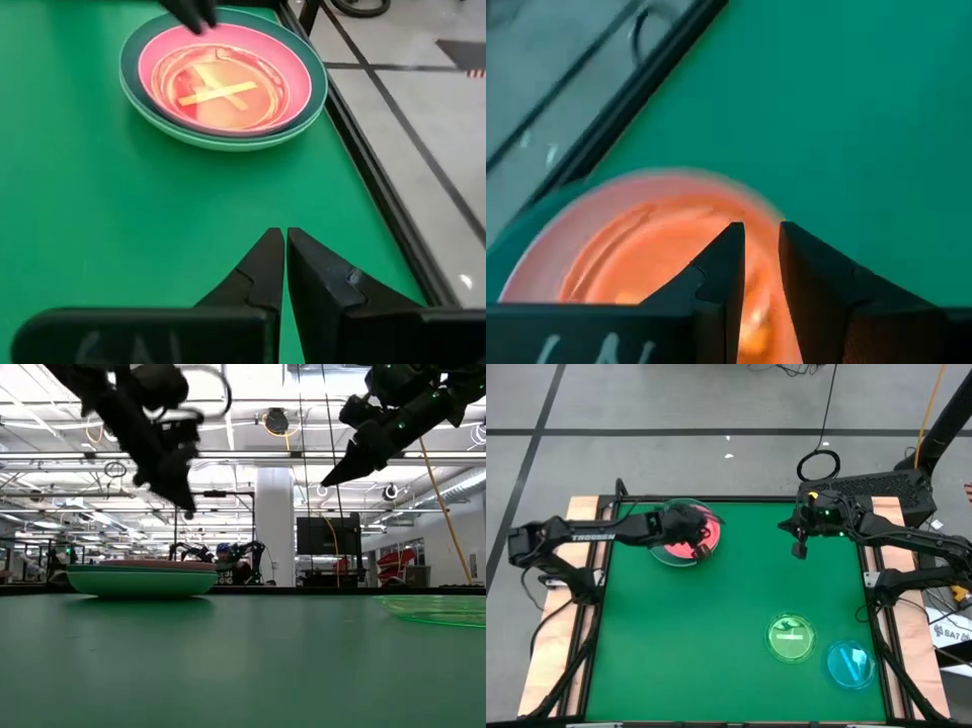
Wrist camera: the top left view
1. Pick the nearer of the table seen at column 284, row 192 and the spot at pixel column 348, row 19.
The table seen at column 284, row 192.
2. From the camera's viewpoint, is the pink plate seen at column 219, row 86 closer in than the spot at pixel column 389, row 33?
Yes.
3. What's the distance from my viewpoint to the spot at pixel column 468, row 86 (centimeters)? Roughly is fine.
Roughly 227 cm.
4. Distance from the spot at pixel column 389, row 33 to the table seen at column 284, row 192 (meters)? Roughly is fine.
Roughly 2.73 m.
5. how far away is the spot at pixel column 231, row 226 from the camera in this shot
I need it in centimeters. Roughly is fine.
Roughly 32 cm.
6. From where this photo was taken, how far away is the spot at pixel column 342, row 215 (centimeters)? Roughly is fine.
Roughly 35 cm.
